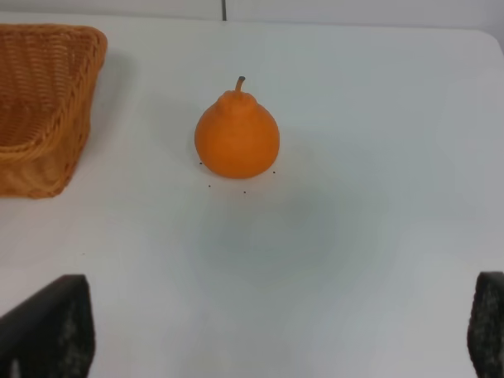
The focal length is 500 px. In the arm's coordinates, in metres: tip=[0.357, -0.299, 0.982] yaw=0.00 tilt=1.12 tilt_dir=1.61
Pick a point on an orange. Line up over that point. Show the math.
Orange: pixel (238, 134)
Spot straight below the gripper: below the image
Error right in the image ≈ -0.041 m
Error up in the image ≈ 0.281 m
Image right, in the arm's axes = (cos(yaw), sin(yaw)) = (cos(0.00), sin(0.00)) = (1.000, 0.000)
Image up, in the arm's axes = (-sin(yaw), cos(yaw)) = (0.000, 1.000)
Move = error right × image right + error up × image up = -0.041 × (1.000, 0.000) + 0.281 × (0.000, 1.000) = (-0.041, 0.281) m
New position = tip + move = (0.357, -0.299) + (-0.041, 0.281) = (0.316, -0.018) m
Length of the move = √((-0.041)² + 0.281²) = 0.284 m
Lined up before the move (within 0.02 m)? 0.284 ≥ 0.02, so no
